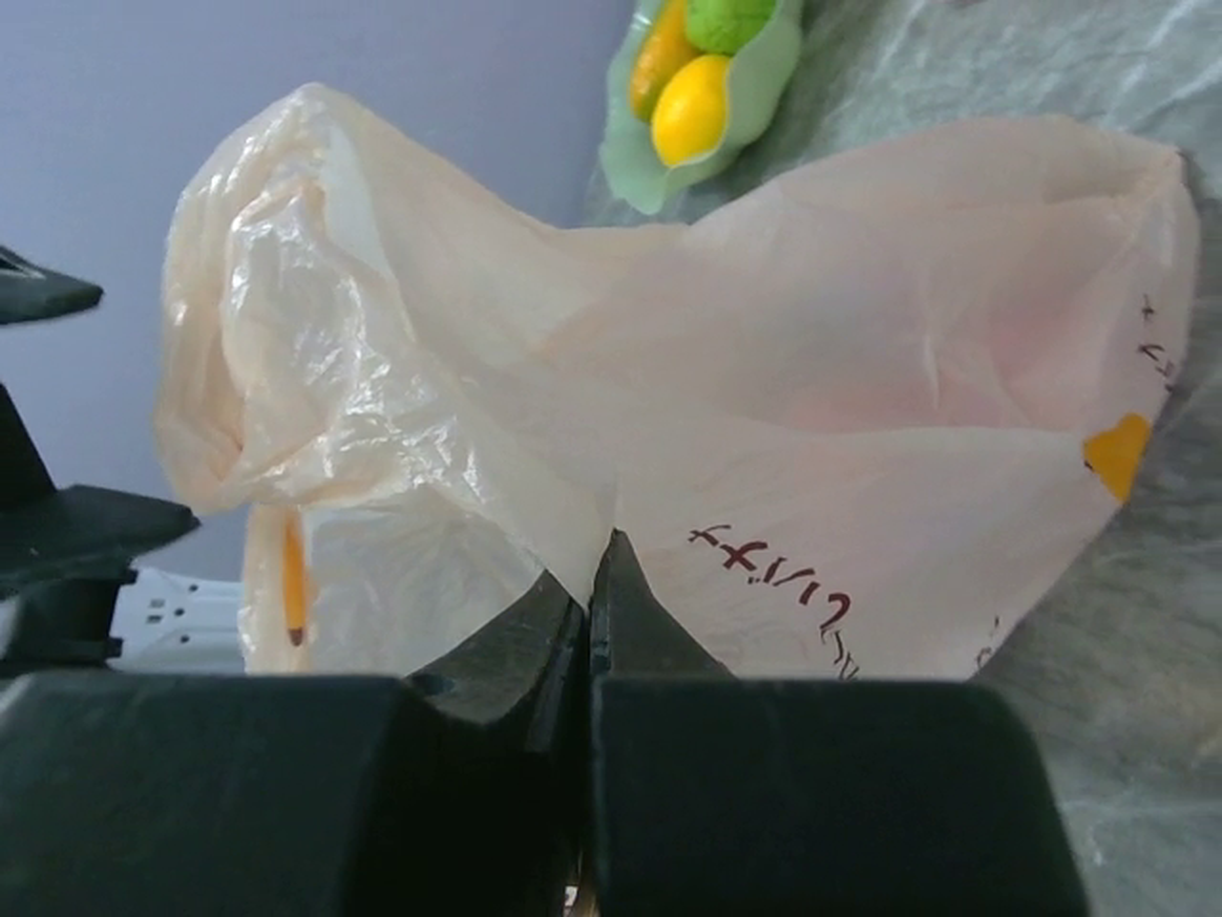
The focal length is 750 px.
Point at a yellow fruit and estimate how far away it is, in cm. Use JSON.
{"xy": [694, 106], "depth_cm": 49.6}
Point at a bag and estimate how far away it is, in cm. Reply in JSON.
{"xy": [860, 400], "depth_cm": 22.8}
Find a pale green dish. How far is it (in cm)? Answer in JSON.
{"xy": [638, 180], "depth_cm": 56.4}
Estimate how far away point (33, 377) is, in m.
0.677
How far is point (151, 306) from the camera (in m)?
0.700
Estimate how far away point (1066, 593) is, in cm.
28.3
